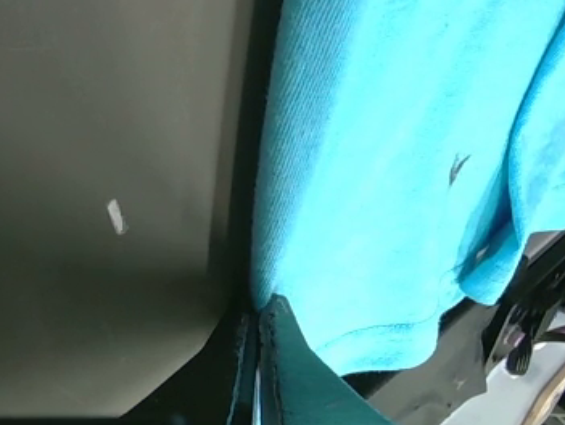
[INFO] distance the surface at (x=403, y=385) to the surface at (x=248, y=401): 0.210 m
[INFO] farthest of the surface at (x=398, y=279) and the surface at (x=224, y=231): The surface at (x=398, y=279)
[INFO] depth reading for the surface at (x=462, y=263): 0.223 m
[INFO] larger camera distance the surface at (x=403, y=385) or the surface at (x=248, y=401): The surface at (x=403, y=385)
[INFO] the surface at (x=111, y=16) camera depth: 0.083 m
[INFO] 3D distance between the surface at (x=398, y=279) and the surface at (x=224, y=231): 0.074 m
[INFO] d(the surface at (x=86, y=279), the surface at (x=462, y=263)): 0.152 m
